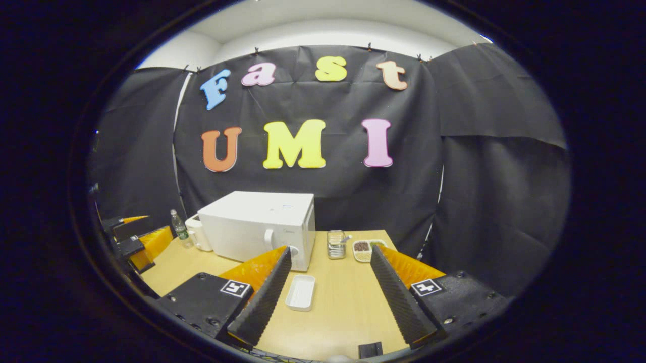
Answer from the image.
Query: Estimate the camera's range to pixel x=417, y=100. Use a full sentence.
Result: From where the picture was taken, pixel x=417, y=100 is about 74.3 centimetres away.
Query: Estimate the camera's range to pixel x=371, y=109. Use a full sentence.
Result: From where the picture was taken, pixel x=371, y=109 is about 80.4 centimetres away.
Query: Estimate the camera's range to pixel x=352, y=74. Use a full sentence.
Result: From where the picture was taken, pixel x=352, y=74 is about 75.7 centimetres away.
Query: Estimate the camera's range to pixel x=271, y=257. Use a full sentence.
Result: From where the picture was taken, pixel x=271, y=257 is about 11.9 centimetres away.
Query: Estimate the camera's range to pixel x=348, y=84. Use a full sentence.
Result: From where the picture was taken, pixel x=348, y=84 is about 78.0 centimetres away.
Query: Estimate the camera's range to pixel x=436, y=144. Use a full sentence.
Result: From where the picture was taken, pixel x=436, y=144 is about 77.9 centimetres away.
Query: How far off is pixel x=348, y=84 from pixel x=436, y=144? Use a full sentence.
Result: Taking depth into account, pixel x=436, y=144 and pixel x=348, y=84 are 66.8 centimetres apart.
